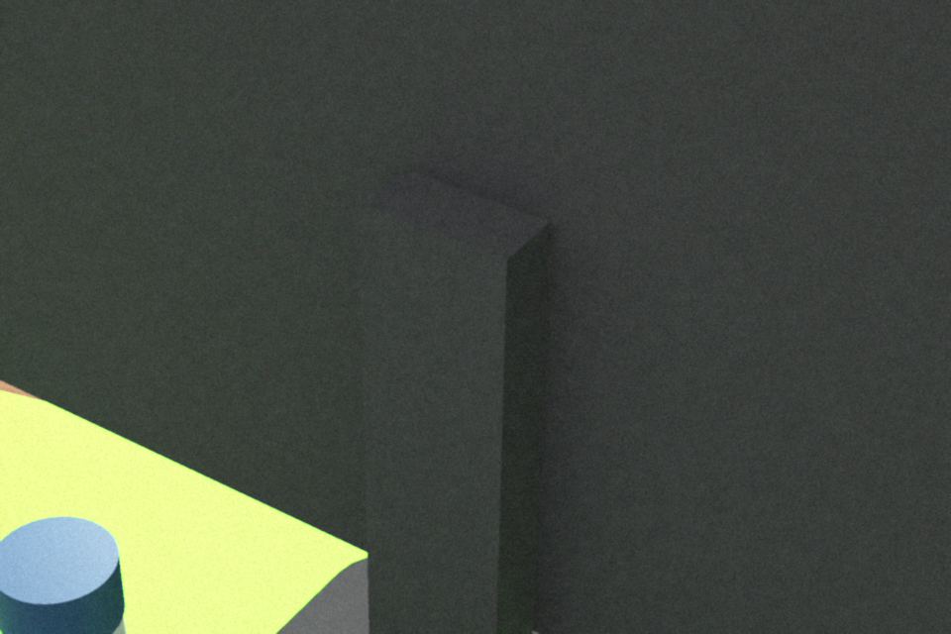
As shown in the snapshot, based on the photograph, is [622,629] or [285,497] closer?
[622,629]

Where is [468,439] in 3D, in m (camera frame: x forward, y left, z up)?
(0.666, 0.002, -0.040)

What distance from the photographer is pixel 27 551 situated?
47.8 cm

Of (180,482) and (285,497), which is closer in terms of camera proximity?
(285,497)

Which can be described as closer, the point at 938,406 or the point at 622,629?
the point at 938,406

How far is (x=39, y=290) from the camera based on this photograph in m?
0.805

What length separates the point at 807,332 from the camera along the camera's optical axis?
0.599 m

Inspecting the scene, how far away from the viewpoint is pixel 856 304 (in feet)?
1.915

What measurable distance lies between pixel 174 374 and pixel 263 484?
0.178 feet

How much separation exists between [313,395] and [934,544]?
239 mm

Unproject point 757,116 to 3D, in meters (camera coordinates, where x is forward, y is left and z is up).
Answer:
(0.570, -0.079, 0.056)

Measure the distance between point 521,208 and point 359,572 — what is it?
0.302 m

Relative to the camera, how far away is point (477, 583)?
70.1 cm

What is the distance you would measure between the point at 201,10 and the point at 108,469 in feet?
1.138

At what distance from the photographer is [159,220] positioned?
0.741m

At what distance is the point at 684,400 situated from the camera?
640mm

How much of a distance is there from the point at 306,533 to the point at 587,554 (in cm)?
25.5

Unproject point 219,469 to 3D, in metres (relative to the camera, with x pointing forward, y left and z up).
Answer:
(0.797, 0.100, -0.060)

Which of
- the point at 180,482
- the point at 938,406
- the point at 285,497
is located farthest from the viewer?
the point at 180,482

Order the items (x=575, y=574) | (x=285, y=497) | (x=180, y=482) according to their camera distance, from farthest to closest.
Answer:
1. (x=180, y=482)
2. (x=285, y=497)
3. (x=575, y=574)

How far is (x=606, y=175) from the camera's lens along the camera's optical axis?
612 mm

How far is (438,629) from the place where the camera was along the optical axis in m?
0.726

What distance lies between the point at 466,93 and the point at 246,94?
0.303 ft
